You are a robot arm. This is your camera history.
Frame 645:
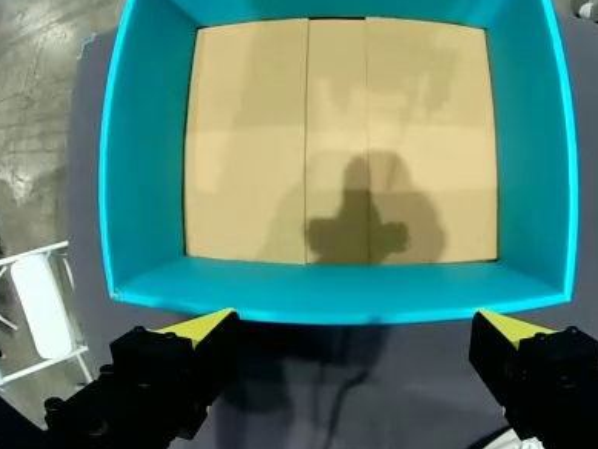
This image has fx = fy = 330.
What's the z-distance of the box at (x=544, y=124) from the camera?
19.9 cm from the camera.
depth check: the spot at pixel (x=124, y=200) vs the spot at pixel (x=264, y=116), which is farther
The spot at pixel (x=264, y=116), it's more distant.
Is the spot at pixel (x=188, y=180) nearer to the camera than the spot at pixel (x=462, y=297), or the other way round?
The spot at pixel (x=462, y=297), it seems.
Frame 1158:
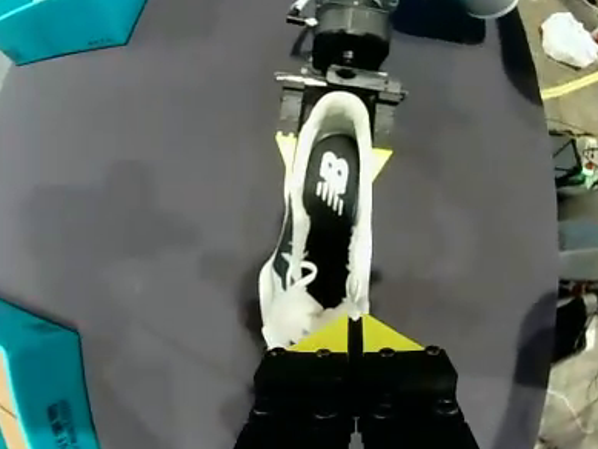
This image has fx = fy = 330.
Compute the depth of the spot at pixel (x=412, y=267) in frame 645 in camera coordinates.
Its depth is about 32.0 cm.
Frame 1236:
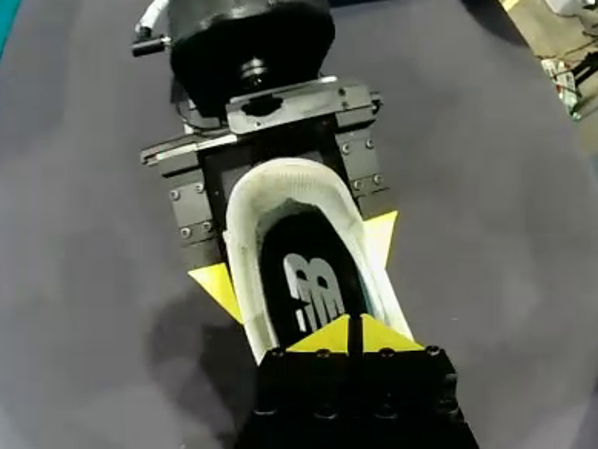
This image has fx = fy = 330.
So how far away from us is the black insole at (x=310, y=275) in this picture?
It's 18.0 cm away.
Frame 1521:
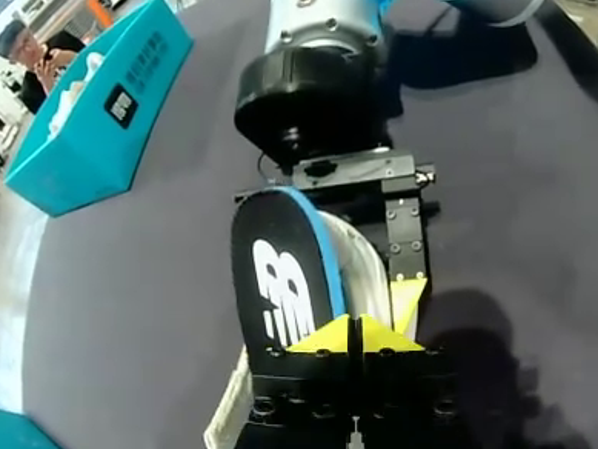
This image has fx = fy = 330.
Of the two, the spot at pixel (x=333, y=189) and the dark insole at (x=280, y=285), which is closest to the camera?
It's the dark insole at (x=280, y=285).
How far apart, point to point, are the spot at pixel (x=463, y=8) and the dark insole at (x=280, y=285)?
Roughly 26.0 cm in a straight line.
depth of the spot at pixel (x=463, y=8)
20.3 cm or so.
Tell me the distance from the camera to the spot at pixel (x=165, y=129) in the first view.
Its depth is about 31.8 cm.
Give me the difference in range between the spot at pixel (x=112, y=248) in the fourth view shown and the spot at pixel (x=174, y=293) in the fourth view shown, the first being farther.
Close to 7.8 cm.
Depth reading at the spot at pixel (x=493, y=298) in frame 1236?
Depth: 21.8 cm.
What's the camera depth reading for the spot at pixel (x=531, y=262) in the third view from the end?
It's roughly 34.3 cm from the lens.
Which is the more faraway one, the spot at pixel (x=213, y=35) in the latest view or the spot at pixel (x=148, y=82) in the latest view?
the spot at pixel (x=213, y=35) in the latest view
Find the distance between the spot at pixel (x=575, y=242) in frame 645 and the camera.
It's roughly 17.5 cm from the lens.
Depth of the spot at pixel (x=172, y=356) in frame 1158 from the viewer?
Approximately 34.2 cm.
